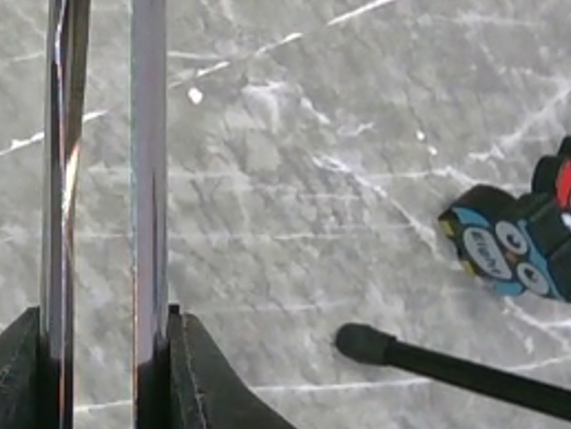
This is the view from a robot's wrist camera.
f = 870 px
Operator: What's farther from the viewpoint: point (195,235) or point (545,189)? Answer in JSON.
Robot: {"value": "point (545,189)"}
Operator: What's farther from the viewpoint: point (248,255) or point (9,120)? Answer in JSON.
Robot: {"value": "point (248,255)"}
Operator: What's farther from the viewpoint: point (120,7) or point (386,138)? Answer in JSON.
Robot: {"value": "point (386,138)"}
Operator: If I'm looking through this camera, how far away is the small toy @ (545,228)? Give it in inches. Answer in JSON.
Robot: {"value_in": 16.0}
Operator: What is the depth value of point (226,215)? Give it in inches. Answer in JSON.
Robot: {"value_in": 16.1}
